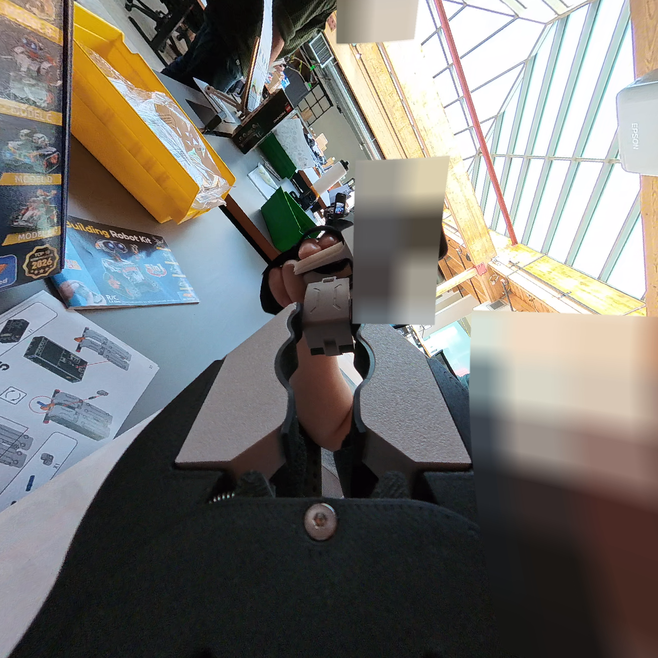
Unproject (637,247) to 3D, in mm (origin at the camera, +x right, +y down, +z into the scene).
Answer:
(4701, -1241, 4210)

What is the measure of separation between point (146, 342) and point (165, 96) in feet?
1.615

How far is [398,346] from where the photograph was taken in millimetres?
100

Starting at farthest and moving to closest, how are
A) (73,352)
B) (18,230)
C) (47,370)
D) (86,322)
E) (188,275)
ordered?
(188,275)
(86,322)
(73,352)
(47,370)
(18,230)

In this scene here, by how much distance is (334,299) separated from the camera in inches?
5.43

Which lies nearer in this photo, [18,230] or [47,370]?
[18,230]

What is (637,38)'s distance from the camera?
1.680m

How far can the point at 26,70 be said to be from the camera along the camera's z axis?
0.552ft

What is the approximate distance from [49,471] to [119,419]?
2.48 inches

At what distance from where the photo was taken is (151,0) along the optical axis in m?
3.457

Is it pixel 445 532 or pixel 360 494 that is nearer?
pixel 445 532

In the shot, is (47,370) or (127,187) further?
(127,187)

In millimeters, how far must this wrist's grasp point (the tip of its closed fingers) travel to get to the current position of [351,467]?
384

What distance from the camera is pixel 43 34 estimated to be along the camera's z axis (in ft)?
0.554

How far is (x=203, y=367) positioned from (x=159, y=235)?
0.237 metres

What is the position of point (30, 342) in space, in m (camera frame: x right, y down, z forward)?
(-0.253, 0.011, 0.234)

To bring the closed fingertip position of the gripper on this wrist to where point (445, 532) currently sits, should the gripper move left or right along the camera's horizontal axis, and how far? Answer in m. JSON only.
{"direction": "right", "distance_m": 0.021}

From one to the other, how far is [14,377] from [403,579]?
30.6 cm

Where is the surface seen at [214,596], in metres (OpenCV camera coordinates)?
(-0.017, 0.041, 0.042)

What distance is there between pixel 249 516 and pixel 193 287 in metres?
0.466

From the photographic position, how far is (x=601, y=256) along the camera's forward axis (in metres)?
4.813

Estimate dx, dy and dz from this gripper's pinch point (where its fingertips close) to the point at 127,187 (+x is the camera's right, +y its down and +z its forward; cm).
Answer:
(-31.7, -20.8, 28.2)

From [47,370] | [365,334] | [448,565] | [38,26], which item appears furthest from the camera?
[47,370]

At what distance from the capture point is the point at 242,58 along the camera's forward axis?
1288mm

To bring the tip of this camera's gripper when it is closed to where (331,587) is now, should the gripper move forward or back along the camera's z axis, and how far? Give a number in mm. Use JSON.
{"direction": "back", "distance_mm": 110}

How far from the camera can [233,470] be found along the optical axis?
63 millimetres

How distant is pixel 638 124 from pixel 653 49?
46.9cm
